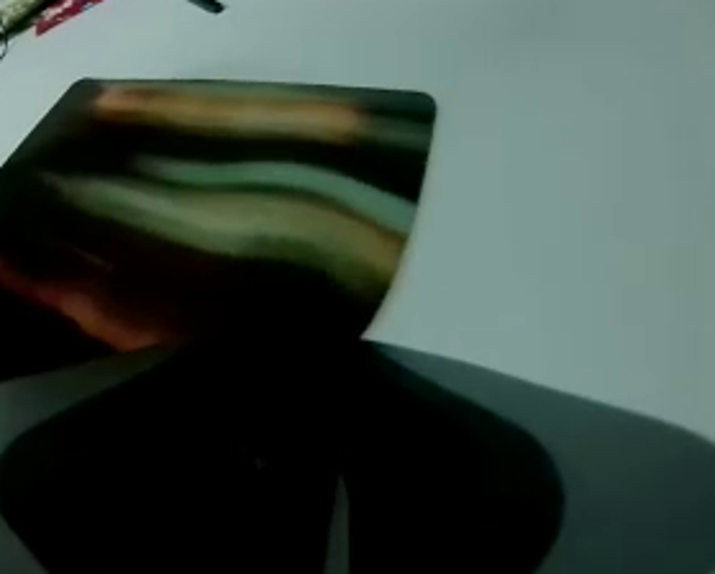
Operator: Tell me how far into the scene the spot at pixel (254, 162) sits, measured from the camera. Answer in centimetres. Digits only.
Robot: 14.0
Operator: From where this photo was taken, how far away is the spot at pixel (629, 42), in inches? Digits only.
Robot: 6.8
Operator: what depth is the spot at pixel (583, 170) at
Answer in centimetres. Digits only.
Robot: 14.7
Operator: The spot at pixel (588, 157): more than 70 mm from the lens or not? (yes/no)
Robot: Yes
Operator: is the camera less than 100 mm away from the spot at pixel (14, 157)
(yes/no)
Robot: No
